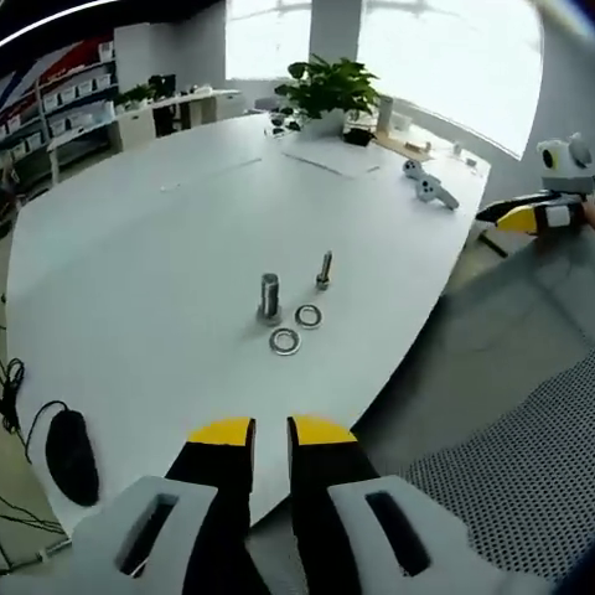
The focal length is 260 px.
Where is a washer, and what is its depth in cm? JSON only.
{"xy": [279, 334], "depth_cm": 31.1}
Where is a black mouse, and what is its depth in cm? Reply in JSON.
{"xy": [70, 453], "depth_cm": 18.3}
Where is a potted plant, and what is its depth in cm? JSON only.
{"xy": [326, 89], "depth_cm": 70.8}
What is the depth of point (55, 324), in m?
0.32
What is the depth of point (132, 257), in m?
0.41
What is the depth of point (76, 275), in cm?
38.2
